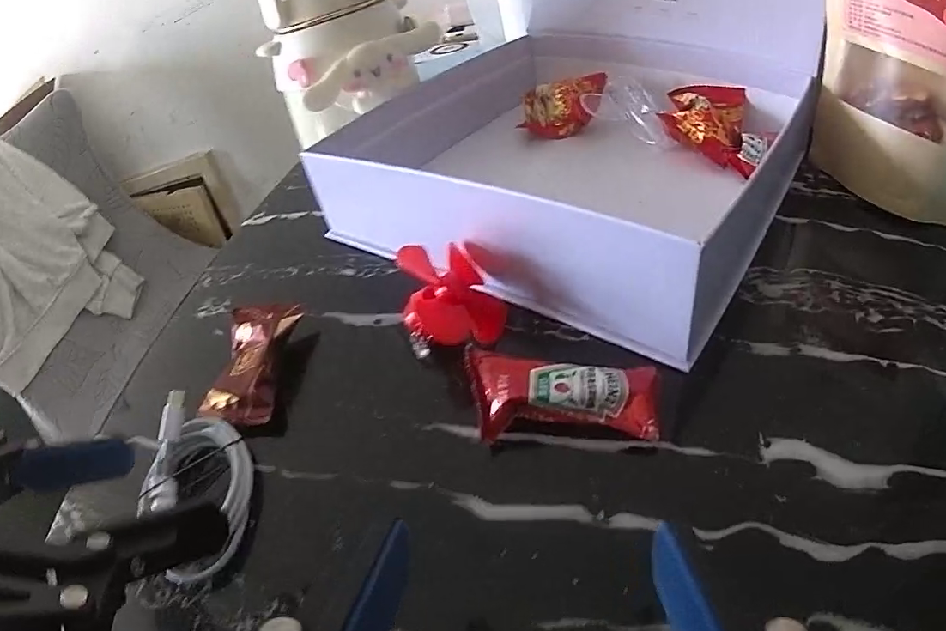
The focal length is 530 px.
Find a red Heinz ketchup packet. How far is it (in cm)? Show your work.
Pixel: (512, 387)
Edges: (473, 394), (657, 393)
Size in pixels = √((657 - 473)² + (394 - 393)²) = 184 px
Real size ≈ 6.4 cm
Depth = focal length · real size / size in pixels = 530 · 6.4 / 184 = 18.4 cm
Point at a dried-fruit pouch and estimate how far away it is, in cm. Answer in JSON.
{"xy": [902, 27], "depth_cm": 17.5}
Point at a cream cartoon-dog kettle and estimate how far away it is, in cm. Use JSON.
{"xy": [344, 39], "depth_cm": 25.6}
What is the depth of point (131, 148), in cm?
72.3
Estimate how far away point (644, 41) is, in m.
0.301
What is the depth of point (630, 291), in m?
0.184
